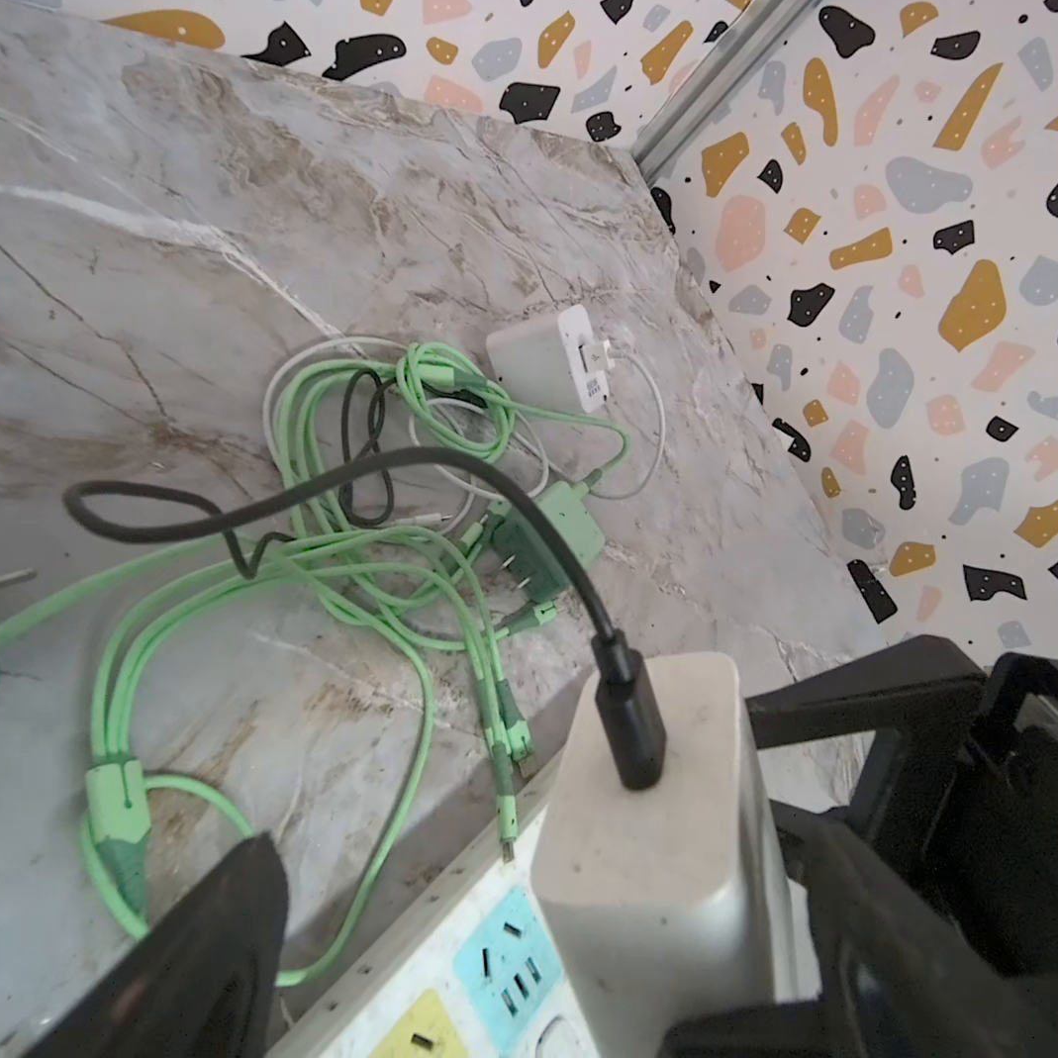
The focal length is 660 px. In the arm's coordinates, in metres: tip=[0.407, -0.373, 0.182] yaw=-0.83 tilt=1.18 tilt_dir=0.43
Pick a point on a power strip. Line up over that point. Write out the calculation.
Power strip: at (493, 962)
Going straight down, the gripper lands at: (548, 863)
Error right in the picture ≈ 0.080 m (measured parallel to the ground, though from here the point appears left of the landing spot)
Error up in the picture ≈ -0.009 m
Picture right, in the arm's axes = (cos(yaw), sin(yaw)) = (cos(-0.83), sin(-0.83)) = (0.675, -0.738)
Picture up, in the arm's axes = (-sin(yaw), cos(yaw)) = (0.738, 0.675)
Move = error right * picture right + error up * picture up = 0.080 * (0.675, -0.738) + (-0.009) * (0.738, 0.675) = (0.047, -0.065) m
New position = tip + move = (0.407, -0.373) + (0.047, -0.065) = (0.454, -0.438) m
Distance to move = sqrt(0.047^2 + (-0.065)^2) = 0.080 m
Lined up to begin with (within 0.02 m)? 0.080 >= 0.02, so no
